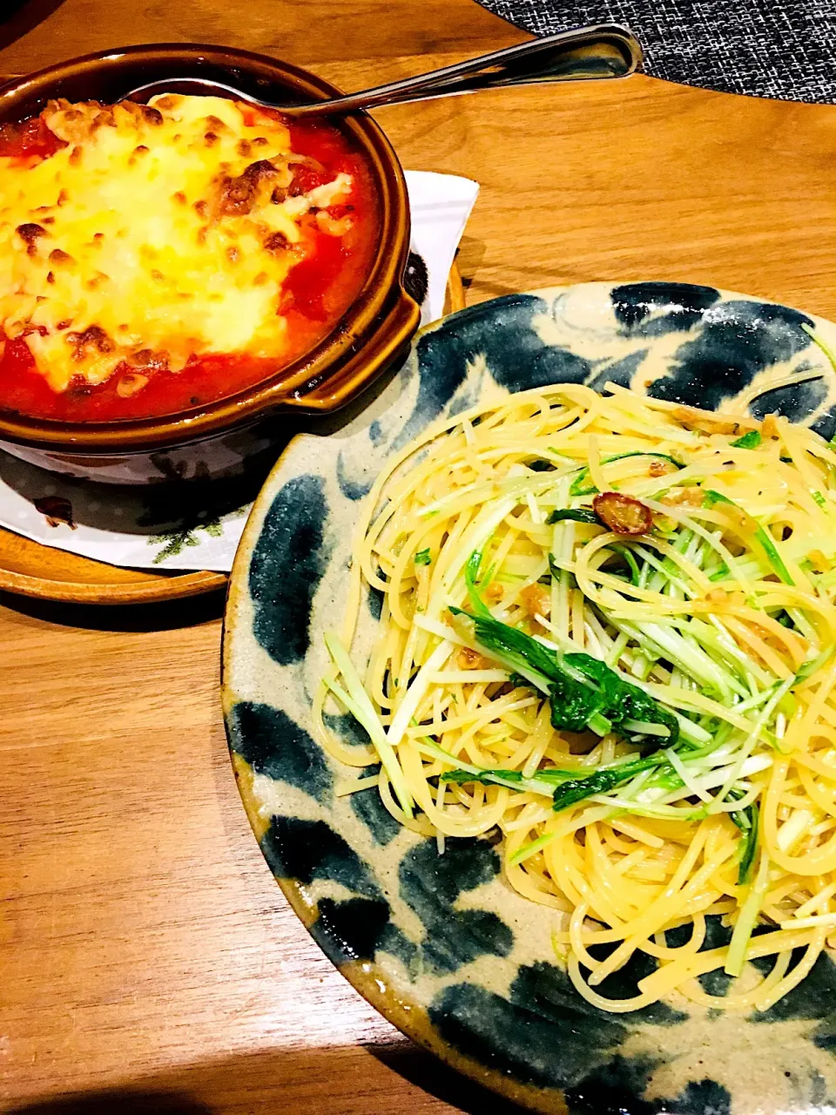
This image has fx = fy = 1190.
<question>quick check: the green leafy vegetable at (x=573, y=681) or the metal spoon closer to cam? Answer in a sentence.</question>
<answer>The green leafy vegetable at (x=573, y=681) and the metal spoon differ in depth, and the closer of them is the green leafy vegetable.</answer>
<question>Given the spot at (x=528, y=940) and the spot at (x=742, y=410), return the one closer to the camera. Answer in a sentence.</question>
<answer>Of the spot at (x=528, y=940) and the spot at (x=742, y=410), the shallower in depth is the spot at (x=528, y=940).</answer>
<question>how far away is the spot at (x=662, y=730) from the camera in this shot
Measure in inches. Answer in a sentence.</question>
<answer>The spot at (x=662, y=730) sits 12 in from the camera.</answer>
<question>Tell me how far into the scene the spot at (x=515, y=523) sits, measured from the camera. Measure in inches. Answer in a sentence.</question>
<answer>The scene depth at the spot at (x=515, y=523) is 13 in.</answer>
